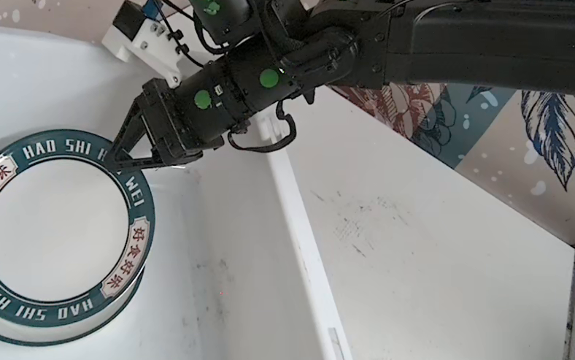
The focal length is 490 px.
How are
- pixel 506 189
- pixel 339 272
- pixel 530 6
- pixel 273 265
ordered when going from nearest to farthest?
1. pixel 530 6
2. pixel 273 265
3. pixel 339 272
4. pixel 506 189

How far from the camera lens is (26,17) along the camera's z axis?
0.559m

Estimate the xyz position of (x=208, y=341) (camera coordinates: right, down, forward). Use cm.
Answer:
(-7.9, 14.5, 47.2)

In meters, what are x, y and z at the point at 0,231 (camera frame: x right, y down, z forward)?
(-0.268, 0.045, 0.429)

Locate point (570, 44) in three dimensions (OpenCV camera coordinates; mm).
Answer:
(173, -79, 333)

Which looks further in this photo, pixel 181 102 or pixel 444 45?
pixel 181 102

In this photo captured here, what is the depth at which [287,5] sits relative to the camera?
1.273 feet

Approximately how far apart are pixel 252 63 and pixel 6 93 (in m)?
0.259

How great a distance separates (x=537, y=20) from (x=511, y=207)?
0.583 m

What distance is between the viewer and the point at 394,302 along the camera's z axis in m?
0.590

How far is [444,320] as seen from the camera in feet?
1.970

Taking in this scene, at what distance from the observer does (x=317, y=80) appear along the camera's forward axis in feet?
1.210

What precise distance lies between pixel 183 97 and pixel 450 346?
394mm

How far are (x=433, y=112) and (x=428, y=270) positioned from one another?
295 mm

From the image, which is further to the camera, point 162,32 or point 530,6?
point 162,32

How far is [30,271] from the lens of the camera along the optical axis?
1.393 feet

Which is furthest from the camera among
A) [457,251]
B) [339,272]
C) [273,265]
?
[457,251]

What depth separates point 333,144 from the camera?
0.736 meters

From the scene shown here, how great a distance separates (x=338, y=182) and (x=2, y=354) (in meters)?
0.447

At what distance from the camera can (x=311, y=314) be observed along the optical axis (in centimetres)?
36.2

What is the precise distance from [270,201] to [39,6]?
385 mm

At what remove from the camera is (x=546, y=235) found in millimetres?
775

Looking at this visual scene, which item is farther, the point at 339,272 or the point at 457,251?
the point at 457,251
